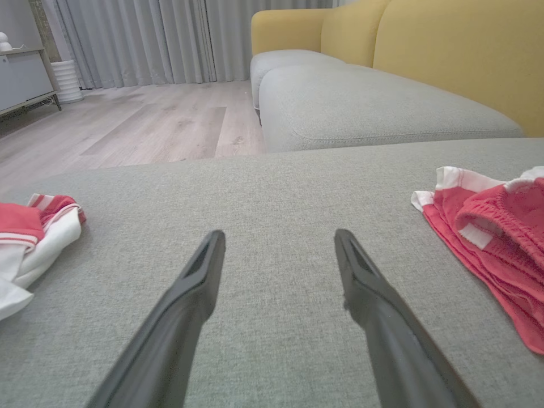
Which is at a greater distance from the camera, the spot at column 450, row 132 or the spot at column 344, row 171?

spot at column 450, row 132

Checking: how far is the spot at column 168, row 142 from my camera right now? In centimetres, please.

158.7

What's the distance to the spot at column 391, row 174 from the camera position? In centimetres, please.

29.6

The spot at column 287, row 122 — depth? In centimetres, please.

68.6

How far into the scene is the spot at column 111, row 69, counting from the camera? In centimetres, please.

329.7

